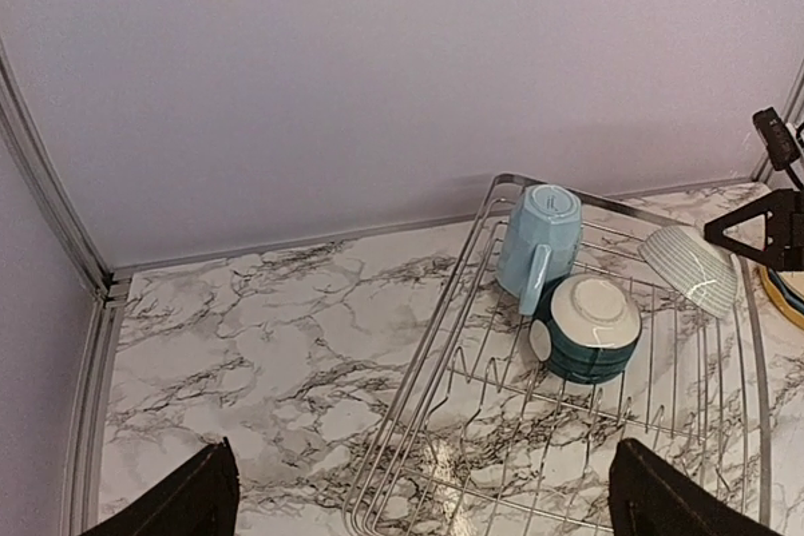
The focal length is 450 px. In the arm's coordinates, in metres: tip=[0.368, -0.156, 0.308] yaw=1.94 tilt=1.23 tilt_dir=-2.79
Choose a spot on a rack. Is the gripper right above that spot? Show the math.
Rack: at (487, 456)
Spot straight below the gripper: below the image
Gap right in the image ≈ 0.070 m
Gap up in the image ≈ 0.104 m
Image right, in the arm's axes = (cos(yaw), sin(yaw)) = (cos(1.94), sin(1.94)) = (-0.361, 0.933)
Image up, in the arm's axes = (-sin(yaw), cos(yaw)) = (-0.933, -0.361)
Move = gap right × image right + gap up × image up = 0.070 × (-0.361, 0.933) + 0.104 × (-0.933, -0.361) = (-0.122, 0.028) m
Target = tip + move = (0.368, -0.156) + (-0.122, 0.028) = (0.246, -0.128) m
Distance to move = √((-0.122)² + 0.028²) = 0.125 m
Lined up (within 0.02 m)? 0.125 ≥ 0.02, so no
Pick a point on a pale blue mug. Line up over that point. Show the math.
Pale blue mug: at (545, 226)
Spot straight below the gripper: below the image
Gap right in the image ≈ 0.124 m
Gap up in the image ≈ 0.275 m
Image right, in the arm's axes = (cos(yaw), sin(yaw)) = (cos(1.94), sin(1.94)) = (-0.361, 0.933)
Image up, in the arm's axes = (-sin(yaw), cos(yaw)) = (-0.933, -0.361)
Move = gap right × image right + gap up × image up = 0.124 × (-0.361, 0.933) + 0.275 × (-0.933, -0.361) = (-0.301, 0.016) m
Target = tip + move = (0.368, -0.156) + (-0.301, 0.016) = (0.067, -0.140) m
Distance to move = √((-0.301)² + 0.016²) = 0.301 m
Lined up before moving (within 0.02 m)? 0.301 ≥ 0.02, so no
